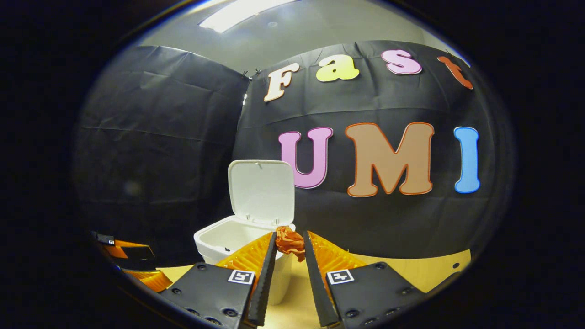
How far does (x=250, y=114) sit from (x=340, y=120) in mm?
692

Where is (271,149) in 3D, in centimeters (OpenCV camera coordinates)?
(-9.1, -17.7, 78.4)

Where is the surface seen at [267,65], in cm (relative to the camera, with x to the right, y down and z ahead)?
(-20.6, -122.1, 103.3)

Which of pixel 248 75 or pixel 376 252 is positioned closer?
pixel 376 252

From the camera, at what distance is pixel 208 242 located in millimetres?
287

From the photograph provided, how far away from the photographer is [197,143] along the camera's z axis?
78.1 centimetres

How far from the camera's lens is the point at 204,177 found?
0.829 metres

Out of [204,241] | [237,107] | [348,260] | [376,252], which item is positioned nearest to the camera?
[348,260]

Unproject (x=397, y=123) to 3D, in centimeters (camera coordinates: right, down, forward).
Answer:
(39.8, -23.1, 40.8)

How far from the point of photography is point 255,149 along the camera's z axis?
866mm

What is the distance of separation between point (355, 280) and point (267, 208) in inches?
12.96

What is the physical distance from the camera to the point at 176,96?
2.141 feet

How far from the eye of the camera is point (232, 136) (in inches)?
39.92

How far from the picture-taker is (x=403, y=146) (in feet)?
1.324

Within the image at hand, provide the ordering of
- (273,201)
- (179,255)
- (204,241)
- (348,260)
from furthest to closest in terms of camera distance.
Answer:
(179,255)
(273,201)
(204,241)
(348,260)

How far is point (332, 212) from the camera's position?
23.25 inches

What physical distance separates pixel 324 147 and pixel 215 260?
57.9 cm

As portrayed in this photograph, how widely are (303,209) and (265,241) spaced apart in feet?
1.868

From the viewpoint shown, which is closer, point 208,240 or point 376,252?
point 208,240

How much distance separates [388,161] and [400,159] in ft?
0.153

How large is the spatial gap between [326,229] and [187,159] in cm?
91.6

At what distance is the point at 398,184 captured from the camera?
1.387 ft

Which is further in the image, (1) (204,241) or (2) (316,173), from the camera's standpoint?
(2) (316,173)
